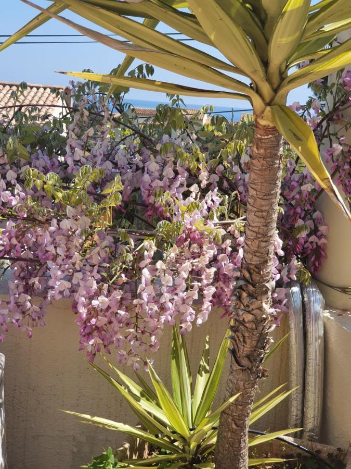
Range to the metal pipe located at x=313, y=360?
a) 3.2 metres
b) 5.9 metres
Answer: a
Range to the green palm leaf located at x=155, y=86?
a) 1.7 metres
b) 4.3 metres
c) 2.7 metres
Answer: c
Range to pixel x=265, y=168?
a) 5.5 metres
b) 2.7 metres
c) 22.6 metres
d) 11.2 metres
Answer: b
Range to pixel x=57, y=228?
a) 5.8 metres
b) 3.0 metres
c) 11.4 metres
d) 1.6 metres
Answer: b
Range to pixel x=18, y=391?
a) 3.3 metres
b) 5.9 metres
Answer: a
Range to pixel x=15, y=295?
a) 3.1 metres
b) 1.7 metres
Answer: a
